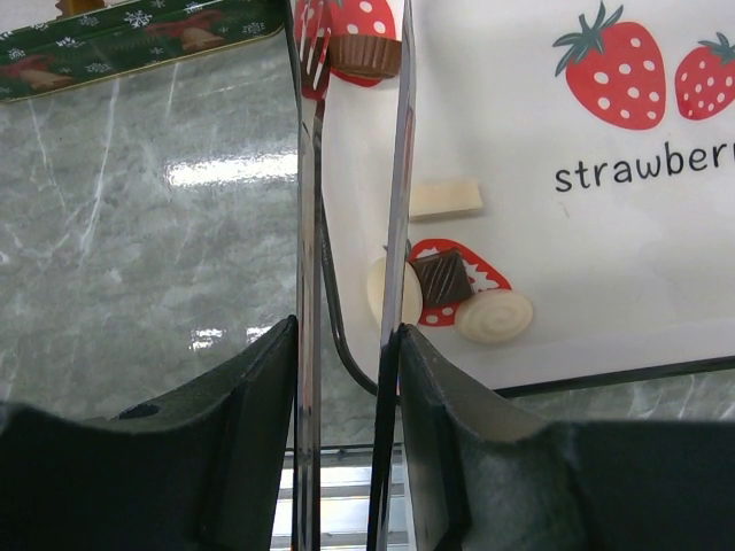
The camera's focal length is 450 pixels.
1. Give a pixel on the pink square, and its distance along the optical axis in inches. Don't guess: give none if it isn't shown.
none
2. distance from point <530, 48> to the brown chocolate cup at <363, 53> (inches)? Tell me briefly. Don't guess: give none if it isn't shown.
~3.4in
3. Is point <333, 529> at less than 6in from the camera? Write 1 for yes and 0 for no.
0
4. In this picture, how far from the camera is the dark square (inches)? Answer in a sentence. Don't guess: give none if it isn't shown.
The dark square sits about 8.7in away.
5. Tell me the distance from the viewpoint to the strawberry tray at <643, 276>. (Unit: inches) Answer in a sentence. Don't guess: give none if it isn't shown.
The strawberry tray at <643, 276> sits about 9.0in away.
